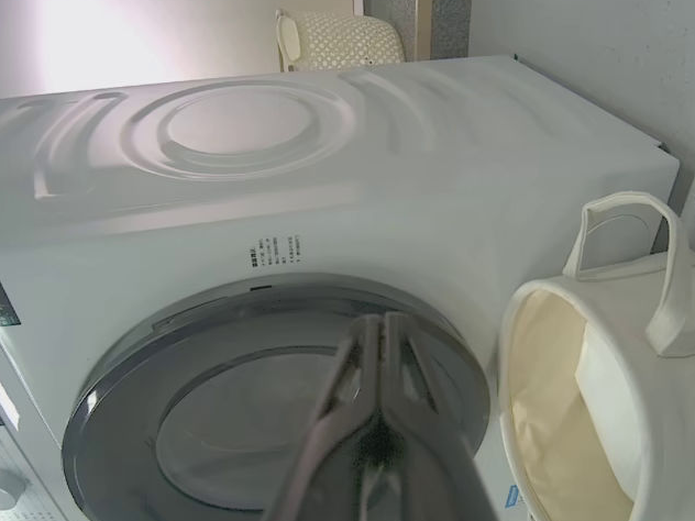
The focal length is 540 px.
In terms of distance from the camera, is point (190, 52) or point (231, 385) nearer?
point (231, 385)

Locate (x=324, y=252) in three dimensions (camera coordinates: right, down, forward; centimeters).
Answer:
(-2.2, -0.7, 52.5)

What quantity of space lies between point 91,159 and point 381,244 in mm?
323

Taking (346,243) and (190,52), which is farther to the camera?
(190,52)

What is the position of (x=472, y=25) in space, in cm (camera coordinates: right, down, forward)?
(21.8, -41.2, 93.4)

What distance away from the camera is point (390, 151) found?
59.4cm

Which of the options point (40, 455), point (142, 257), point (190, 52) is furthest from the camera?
point (190, 52)

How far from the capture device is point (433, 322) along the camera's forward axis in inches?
21.11

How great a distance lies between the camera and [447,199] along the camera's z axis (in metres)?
0.518

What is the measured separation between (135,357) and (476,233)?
35.0 cm

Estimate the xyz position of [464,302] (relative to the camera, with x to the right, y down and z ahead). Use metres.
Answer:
(0.129, 0.047, 0.592)

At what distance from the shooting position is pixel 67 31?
4.054 feet

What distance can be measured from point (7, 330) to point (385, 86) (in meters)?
0.534

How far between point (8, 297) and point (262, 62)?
1.044 meters

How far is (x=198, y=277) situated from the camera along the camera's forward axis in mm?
516

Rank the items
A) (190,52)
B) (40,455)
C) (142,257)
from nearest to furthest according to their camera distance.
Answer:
(142,257) < (40,455) < (190,52)

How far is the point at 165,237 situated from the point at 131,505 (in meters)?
0.350

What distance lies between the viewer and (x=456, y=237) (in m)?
0.541

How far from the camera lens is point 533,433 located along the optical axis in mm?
673

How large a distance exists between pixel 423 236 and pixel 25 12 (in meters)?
1.138

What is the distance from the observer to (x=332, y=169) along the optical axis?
577 mm

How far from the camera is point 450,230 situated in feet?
1.757
